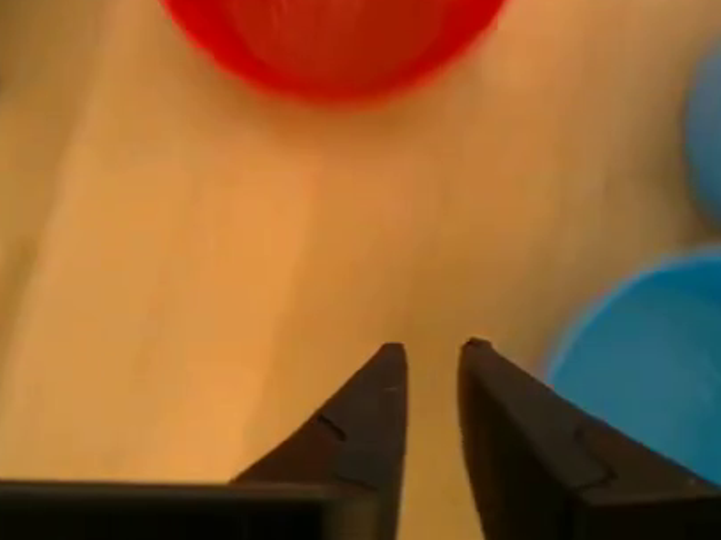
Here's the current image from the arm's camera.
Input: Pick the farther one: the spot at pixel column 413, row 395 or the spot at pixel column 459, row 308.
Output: spot at pixel column 459, row 308
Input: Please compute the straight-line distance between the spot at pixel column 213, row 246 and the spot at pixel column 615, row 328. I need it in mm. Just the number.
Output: 159
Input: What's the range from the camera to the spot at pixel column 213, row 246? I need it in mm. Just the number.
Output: 221
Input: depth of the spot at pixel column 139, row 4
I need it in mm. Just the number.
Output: 223
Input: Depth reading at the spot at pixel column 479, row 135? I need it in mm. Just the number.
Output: 223
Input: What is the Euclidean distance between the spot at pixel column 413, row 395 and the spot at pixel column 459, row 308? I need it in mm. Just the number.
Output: 141
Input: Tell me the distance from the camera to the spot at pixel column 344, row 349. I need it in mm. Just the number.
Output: 222
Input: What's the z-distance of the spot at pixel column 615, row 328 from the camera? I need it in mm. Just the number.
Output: 222
